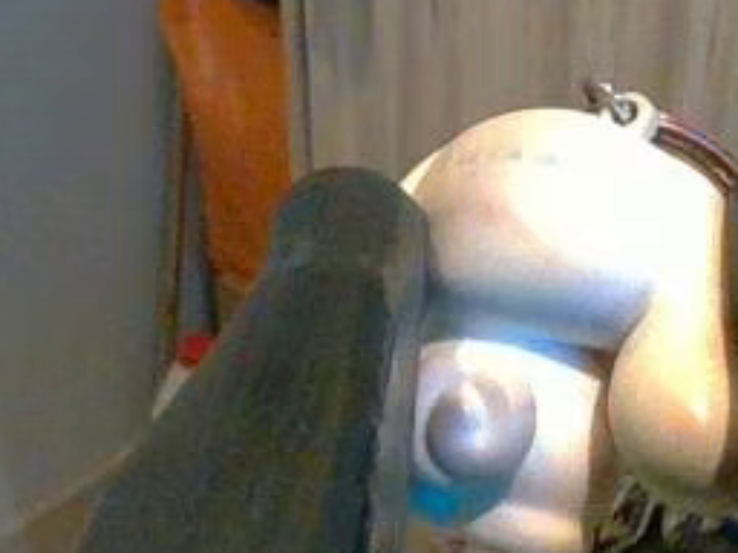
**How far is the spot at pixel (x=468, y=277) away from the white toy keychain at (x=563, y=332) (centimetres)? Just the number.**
0.9

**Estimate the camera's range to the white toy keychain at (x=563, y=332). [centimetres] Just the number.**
10.0

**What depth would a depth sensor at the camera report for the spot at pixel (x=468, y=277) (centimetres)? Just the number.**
10.2

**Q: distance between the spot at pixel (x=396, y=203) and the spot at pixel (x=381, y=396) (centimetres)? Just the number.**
2.7

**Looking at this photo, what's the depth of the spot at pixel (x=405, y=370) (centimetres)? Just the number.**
8.7

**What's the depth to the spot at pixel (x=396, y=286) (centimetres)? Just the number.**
8.7

